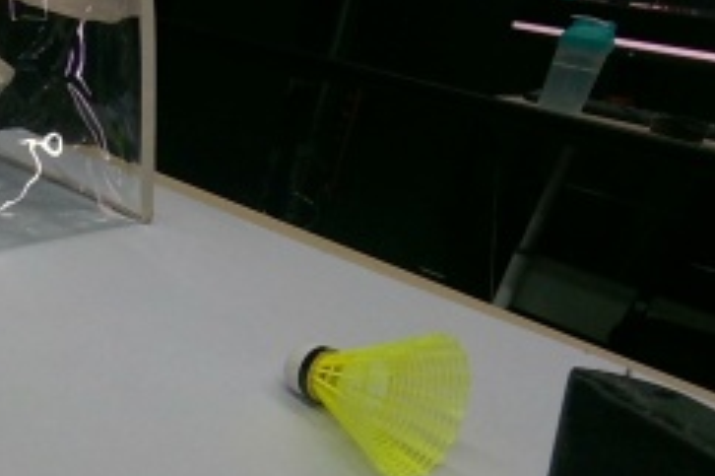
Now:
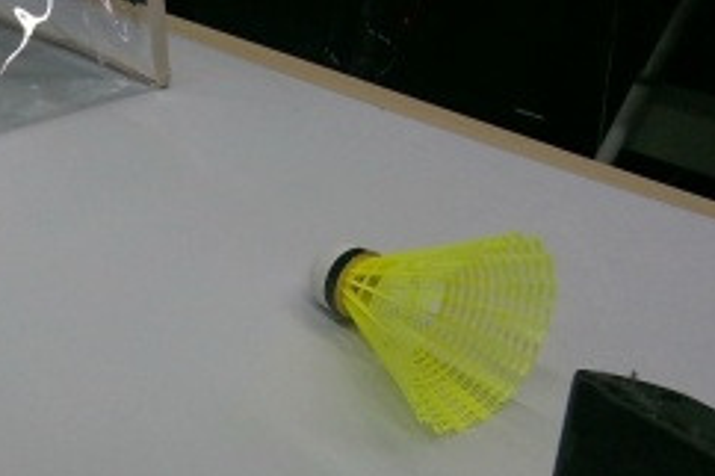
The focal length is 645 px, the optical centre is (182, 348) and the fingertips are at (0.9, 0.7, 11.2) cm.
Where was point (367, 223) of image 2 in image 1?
[321, 334]
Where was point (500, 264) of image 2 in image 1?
[429, 359]
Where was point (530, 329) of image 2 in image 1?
[453, 410]
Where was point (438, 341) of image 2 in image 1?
[387, 418]
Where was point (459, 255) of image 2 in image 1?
[399, 351]
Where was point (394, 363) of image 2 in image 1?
[356, 431]
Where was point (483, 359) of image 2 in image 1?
[419, 432]
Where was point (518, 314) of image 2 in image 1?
[444, 398]
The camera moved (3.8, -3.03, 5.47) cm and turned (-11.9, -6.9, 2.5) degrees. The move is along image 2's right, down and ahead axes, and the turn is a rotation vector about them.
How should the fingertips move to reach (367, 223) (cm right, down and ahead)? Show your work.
In image 1: (321, 334)
Lens distortion: small
Corrected for the turn = (321, 334) rotated by (11.9, 6.9, -2.5) degrees = (406, 186)
Shift in x = 406 − 367 = 39 px
Pixels from centre = 406 − 182 = 224 px
Depth = (focal length × move right − pixels from centre × move ahead) / shift = (645 × 3.8 − 224 × 5.47) / 39 = (2451 − 1225.28) / 39 = 1225.72 / 39 = 31.4 cm
Right of the camera = (x − centre x) × depth / focal length = (367 − 182) × 31.4 / 645 = 9.0 cm
Down from the camera = (y − centre y) × depth / focal length = (223 − 348) × 31.4 / 645 = -6.1 cm
From the fingertips = (right, down, depth) − fingertips = (9.0, -6.1, 31.4) − (0.9, 0.7, 11.2) = (8.1, -6.8, 20.2) cm
Would the fingertips close on that exact spot? no
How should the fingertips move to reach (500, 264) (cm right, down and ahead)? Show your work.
In image 1: (429, 359)
Lens distortion: small
Corrected for the turn = (429, 359) rotated by (11.9, 6.9, -2.5) degrees = (527, 207)
Shift in y = 207 − 264 = -57 px
Pixels from centre = 207 − 348 = -141 px
Depth = (focal length × move down − pixels from centre × move ahead) / shift = (645 × (-3.03) − (-141) × 5.47) / (-57) = (-1954.35 − (-771.27)) / (-57) = -1183.08 / (-57) = 20.8 cm
Right of the camera = (x − centre x) × depth / focal length = (500 − 182) × 20.8 / 645 = 10.3 cm
Down from the camera = (y − centre y) × depth / focal length = (264 − 348) × 20.8 / 645 = -2.7 cm
From the fingertips = (right, down, depth) − fingertips = (10.3, -2.7, 20.8) − (0.9, 0.7, 11.2) = (9.4, -3.4, 9.6) cm
Would the fingertips close on that exact spot? no
